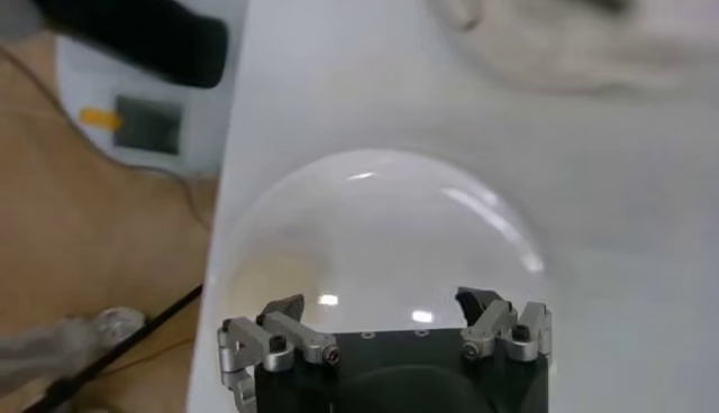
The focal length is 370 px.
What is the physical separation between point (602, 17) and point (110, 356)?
98.8cm

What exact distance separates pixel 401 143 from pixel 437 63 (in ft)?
0.283

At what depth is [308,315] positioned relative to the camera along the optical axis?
35.6 cm

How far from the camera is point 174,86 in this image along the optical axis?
2.866 feet

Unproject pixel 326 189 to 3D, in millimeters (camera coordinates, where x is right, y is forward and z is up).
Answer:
(-35, 347, 20)

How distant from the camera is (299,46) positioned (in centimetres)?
36.7

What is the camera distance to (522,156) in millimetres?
359

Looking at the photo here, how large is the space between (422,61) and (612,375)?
352 millimetres

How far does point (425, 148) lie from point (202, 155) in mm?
713

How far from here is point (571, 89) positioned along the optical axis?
0.352 metres

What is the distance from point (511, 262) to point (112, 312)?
1.220 m

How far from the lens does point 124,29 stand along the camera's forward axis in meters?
0.694

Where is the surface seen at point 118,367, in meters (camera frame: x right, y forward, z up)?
(-0.765, 1.152, -0.489)

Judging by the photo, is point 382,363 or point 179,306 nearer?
point 382,363

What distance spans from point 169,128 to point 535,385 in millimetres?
962

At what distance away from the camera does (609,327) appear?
1.155 feet

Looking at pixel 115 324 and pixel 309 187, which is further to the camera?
pixel 115 324

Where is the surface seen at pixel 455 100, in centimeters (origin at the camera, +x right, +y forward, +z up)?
(8.9, 36.2, 10.7)

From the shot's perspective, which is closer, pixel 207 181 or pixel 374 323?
pixel 374 323

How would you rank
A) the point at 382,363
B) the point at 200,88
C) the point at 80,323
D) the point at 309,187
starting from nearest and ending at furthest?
the point at 382,363, the point at 309,187, the point at 200,88, the point at 80,323

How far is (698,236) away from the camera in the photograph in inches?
13.87

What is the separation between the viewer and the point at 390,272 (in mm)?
356

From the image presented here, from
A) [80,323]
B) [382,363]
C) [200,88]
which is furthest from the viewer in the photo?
[80,323]
